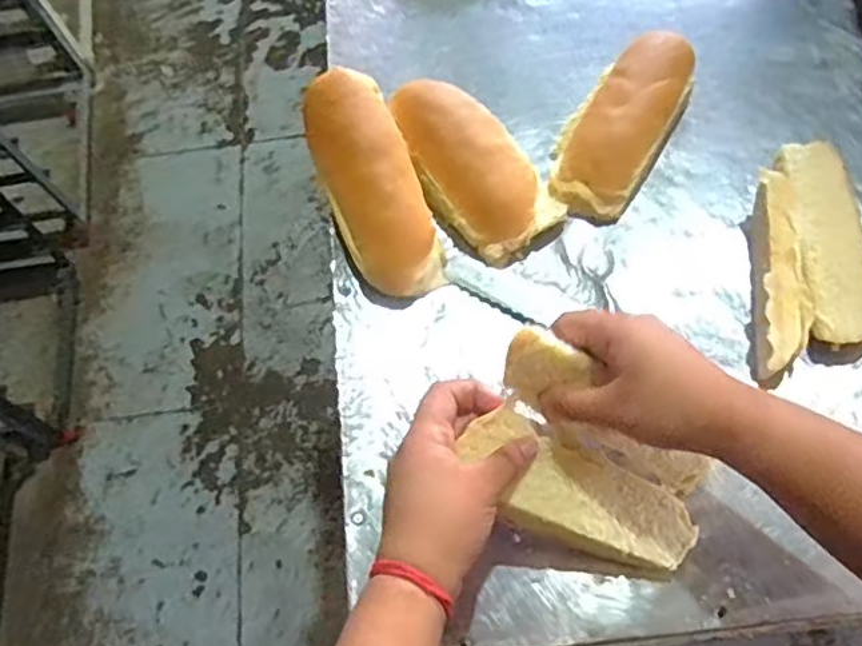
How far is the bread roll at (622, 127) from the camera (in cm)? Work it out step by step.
Edges: (677, 33), (569, 215)
Real size ≈ 15.3 cm
Size in pixels = sqrt((677 - 569)^2 + (215 - 33)^2) = 212 px
Focal length ≈ 750 px
Depth = focal length * real size / size in pixels = 750 * 15.3 / 212 = 54.1 cm
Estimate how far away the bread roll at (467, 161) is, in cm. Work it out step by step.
Edges: (405, 83), (528, 254)
Real size ≈ 14.9 cm
Size in pixels = sqrt((528 - 405)^2 + (254 - 83)^2) = 211 px
Depth = focal length * real size / size in pixels = 750 * 14.9 / 211 = 53.0 cm
